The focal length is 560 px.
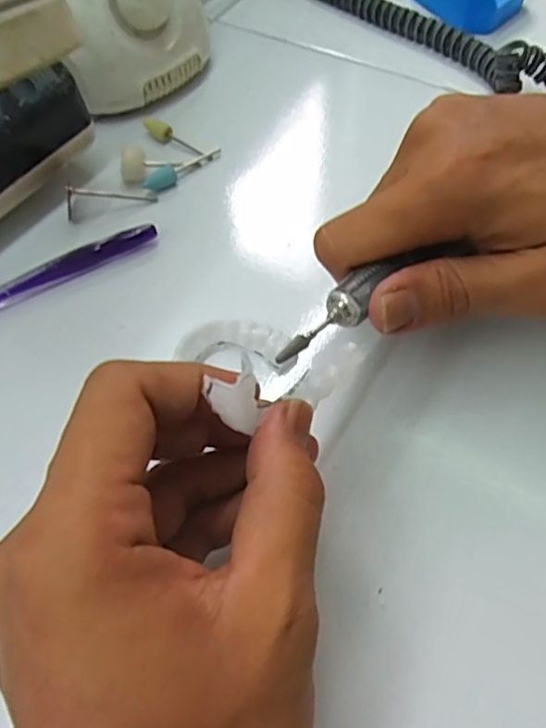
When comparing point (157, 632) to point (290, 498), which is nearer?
point (157, 632)

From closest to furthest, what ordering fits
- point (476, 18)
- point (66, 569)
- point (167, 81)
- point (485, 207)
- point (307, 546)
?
point (66, 569)
point (307, 546)
point (485, 207)
point (167, 81)
point (476, 18)

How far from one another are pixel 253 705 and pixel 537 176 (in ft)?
0.594

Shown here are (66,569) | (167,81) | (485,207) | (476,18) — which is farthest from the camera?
(476,18)

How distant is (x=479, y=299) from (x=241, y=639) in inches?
5.46

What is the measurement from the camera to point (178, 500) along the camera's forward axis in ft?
0.605

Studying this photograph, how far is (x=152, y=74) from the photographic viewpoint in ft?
1.085

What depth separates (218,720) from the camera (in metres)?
0.121

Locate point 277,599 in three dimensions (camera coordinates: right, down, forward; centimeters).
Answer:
(0.1, 5.8, 13.9)

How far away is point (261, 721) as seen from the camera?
12.6 centimetres

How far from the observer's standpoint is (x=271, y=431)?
17.0 cm

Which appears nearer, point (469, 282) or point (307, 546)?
point (307, 546)

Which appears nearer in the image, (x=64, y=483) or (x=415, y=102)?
(x=64, y=483)

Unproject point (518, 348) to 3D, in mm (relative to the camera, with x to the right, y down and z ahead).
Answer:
(106, -7, 241)

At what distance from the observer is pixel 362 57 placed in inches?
14.61

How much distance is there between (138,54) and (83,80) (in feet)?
0.115

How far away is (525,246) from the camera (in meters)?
0.196

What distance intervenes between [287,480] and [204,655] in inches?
1.96

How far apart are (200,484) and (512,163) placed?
0.501ft

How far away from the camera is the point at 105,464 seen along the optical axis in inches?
5.35

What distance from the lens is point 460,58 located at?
35.5 centimetres

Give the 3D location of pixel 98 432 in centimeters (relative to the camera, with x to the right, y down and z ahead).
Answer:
(-4.3, 1.7, 13.9)

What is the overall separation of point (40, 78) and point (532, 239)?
0.235 meters
